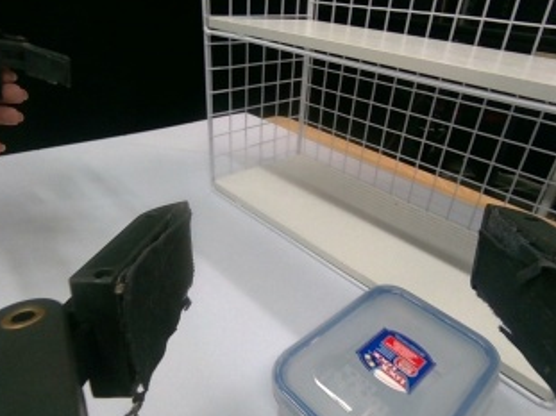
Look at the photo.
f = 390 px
What is the direct line distance between the spot at <6, 243> and the spot at <494, 341>?
a. 0.152 m
b. 0.437 m
c. 0.258 m
d. 0.741 m
Answer: b.
When you look at this picture and think about how far things are from the camera, which would you say is nearer, the spot at <308, 254> or the spot at <408, 332>?
a. the spot at <408, 332>
b. the spot at <308, 254>
Answer: a.
Between the spot at <126, 240> and the spot at <6, 243>, which is at greater depth?
a. the spot at <6, 243>
b. the spot at <126, 240>
Answer: a.
Depth check: which is nearer the camera, the spot at <408, 297> or the spot at <336, 161>?
a. the spot at <408, 297>
b. the spot at <336, 161>
Answer: a.
What's the z-distance of the spot at <494, 341> from the camera?
a. 0.162 m
b. 0.283 m
c. 0.093 m
d. 0.053 m
Answer: b.
